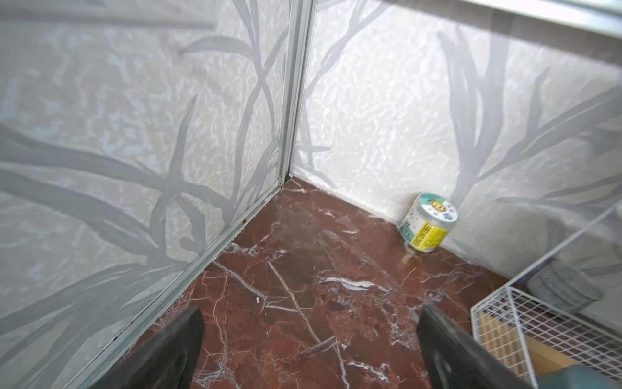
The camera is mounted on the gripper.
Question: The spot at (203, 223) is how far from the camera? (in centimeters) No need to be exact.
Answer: 39 cm.

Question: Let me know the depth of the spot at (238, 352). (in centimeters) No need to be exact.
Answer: 28 cm.

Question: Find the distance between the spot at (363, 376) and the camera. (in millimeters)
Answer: 285 mm.

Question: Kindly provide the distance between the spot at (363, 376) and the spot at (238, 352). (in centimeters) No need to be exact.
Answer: 17 cm.

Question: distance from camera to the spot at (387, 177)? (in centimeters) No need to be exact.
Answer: 49 cm.

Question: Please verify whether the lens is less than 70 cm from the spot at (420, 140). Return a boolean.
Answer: True

